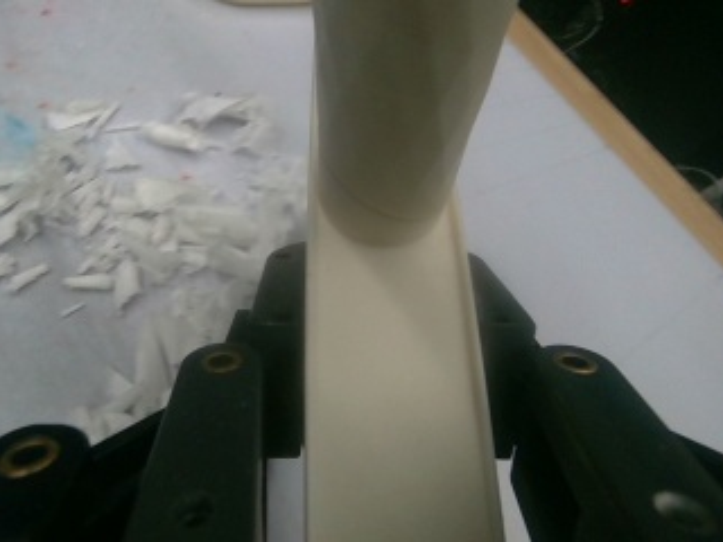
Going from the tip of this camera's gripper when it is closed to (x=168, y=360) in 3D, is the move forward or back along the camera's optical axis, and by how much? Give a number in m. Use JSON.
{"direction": "forward", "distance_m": 0.066}

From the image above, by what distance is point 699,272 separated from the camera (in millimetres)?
340

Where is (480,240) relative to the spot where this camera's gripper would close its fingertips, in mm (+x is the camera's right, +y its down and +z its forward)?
(63, -23, 163)

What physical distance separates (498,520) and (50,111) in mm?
244

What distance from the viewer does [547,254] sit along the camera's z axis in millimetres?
292

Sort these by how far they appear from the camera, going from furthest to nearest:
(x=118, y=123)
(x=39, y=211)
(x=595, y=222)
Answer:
1. (x=595, y=222)
2. (x=118, y=123)
3. (x=39, y=211)

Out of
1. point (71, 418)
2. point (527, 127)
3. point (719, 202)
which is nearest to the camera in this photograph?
point (71, 418)

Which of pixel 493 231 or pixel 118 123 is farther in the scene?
pixel 493 231

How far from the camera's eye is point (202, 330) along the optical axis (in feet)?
0.620

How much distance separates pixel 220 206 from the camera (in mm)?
222

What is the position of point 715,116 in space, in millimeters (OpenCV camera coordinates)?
(977, -429, 1414)

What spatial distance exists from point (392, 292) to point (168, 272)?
13.8 centimetres

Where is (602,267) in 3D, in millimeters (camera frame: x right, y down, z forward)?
(144, -2, 304)

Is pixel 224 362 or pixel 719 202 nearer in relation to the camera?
pixel 224 362

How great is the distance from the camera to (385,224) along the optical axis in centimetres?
9.1

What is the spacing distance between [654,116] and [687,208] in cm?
137.7

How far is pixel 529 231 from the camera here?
29.6cm

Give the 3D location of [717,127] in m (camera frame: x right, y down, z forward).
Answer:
(0.982, -0.398, 1.413)

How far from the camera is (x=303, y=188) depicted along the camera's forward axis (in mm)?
247

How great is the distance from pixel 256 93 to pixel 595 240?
224 mm

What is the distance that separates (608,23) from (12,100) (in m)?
1.881

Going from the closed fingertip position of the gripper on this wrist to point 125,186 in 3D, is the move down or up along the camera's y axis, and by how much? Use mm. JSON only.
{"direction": "up", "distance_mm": 43}

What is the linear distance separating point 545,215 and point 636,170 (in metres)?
0.149

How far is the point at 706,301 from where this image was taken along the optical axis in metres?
0.325

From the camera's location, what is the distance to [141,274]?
0.190 metres

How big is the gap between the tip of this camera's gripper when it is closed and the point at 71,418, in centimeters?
11.6

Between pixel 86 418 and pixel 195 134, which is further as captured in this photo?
pixel 195 134
